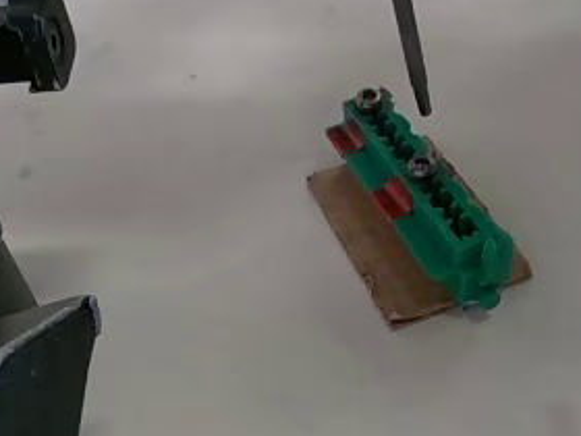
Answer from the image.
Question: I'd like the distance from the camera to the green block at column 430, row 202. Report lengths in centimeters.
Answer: 14.9 cm

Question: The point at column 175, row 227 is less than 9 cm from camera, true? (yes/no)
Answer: no

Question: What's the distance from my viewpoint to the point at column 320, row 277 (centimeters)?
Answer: 15.1 cm

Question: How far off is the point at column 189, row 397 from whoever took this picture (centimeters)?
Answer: 13.4 cm

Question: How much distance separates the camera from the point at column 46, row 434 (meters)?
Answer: 0.084 m

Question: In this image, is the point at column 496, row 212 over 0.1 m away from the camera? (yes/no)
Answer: yes

